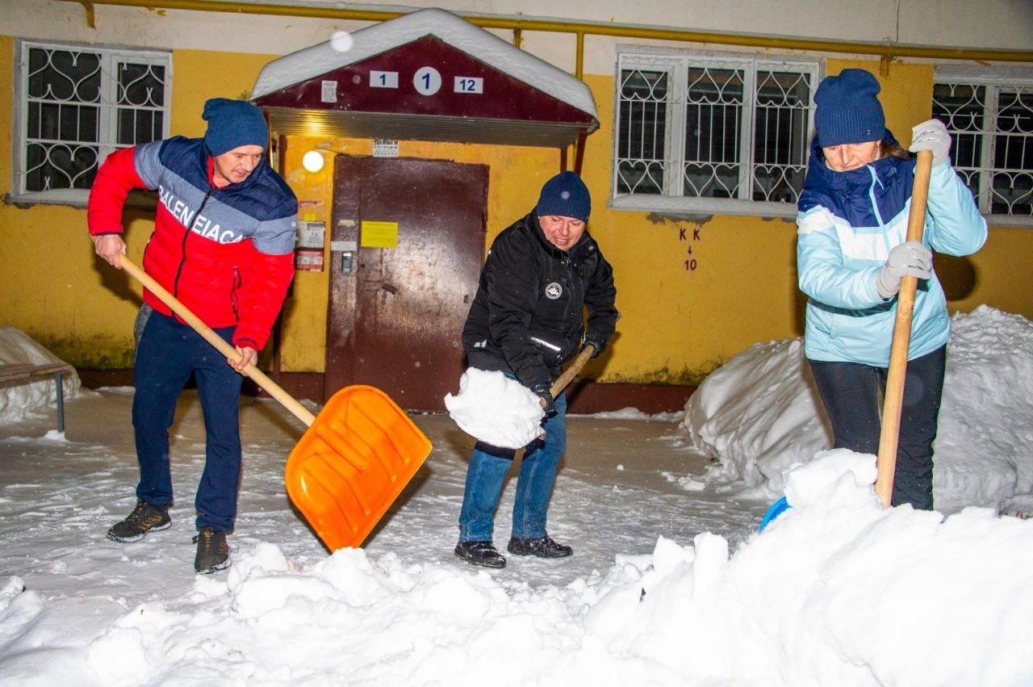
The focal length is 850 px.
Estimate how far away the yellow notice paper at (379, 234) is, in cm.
736.7
